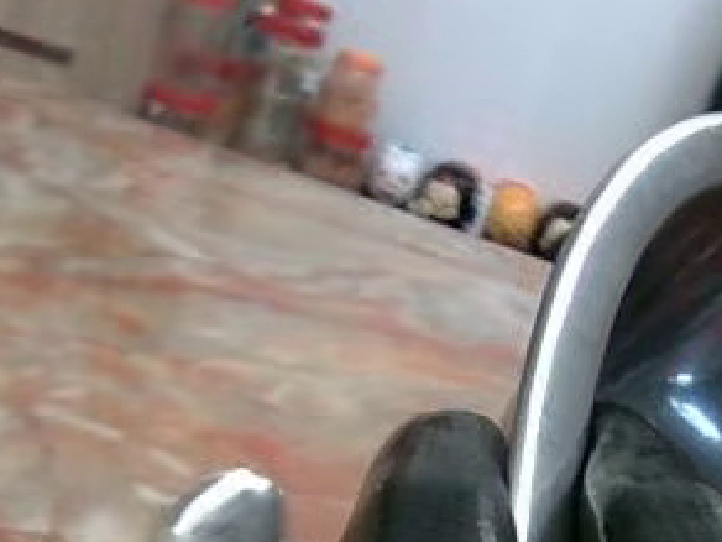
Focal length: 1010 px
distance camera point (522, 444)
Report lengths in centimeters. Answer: 8.2
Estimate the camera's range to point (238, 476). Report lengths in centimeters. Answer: 36.3
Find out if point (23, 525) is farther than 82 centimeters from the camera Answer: no
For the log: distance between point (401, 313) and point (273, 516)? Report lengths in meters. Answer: 0.328
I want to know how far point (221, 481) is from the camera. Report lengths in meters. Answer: 0.360
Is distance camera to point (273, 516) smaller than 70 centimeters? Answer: yes
